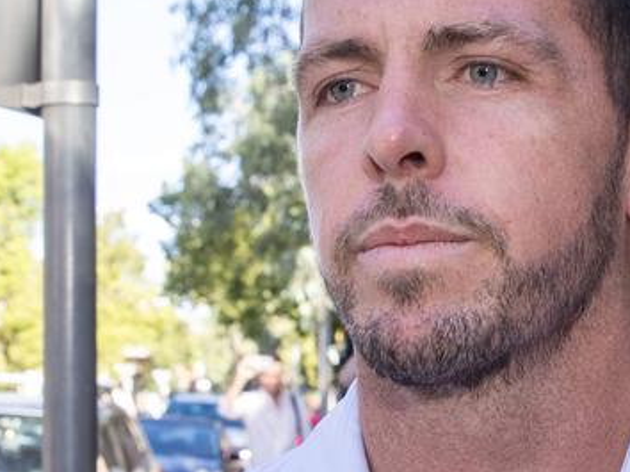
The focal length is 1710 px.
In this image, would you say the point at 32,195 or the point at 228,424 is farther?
the point at 32,195

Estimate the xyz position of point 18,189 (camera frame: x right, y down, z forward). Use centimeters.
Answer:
(-1132, -178, 6612)

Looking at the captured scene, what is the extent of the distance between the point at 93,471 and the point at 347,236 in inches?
55.5

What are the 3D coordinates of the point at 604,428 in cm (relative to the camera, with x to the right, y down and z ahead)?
(35, 23, 207)

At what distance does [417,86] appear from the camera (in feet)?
6.58

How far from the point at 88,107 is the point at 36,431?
7002 millimetres

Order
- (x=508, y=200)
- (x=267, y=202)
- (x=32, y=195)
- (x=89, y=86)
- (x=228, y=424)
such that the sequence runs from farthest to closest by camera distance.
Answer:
(x=32, y=195) > (x=228, y=424) > (x=267, y=202) > (x=89, y=86) > (x=508, y=200)

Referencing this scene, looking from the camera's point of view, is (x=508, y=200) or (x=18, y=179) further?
(x=18, y=179)

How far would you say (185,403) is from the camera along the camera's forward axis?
36463mm

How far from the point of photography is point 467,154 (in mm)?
1971

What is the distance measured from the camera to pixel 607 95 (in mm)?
2094

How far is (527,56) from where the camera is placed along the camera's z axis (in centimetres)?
201

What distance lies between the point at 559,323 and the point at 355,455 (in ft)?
1.07

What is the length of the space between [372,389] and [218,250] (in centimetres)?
2100

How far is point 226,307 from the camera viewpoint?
34.4 meters

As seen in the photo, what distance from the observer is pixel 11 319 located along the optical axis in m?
62.1

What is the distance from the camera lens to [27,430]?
1004 centimetres

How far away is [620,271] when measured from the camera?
213cm

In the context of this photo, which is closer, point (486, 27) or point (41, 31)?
point (486, 27)

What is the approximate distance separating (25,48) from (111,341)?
215 ft

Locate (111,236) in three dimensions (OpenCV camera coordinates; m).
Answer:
(-9.04, -0.01, 76.61)

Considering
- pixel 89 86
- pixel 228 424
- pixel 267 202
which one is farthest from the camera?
pixel 228 424

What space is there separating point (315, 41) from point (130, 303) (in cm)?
7592
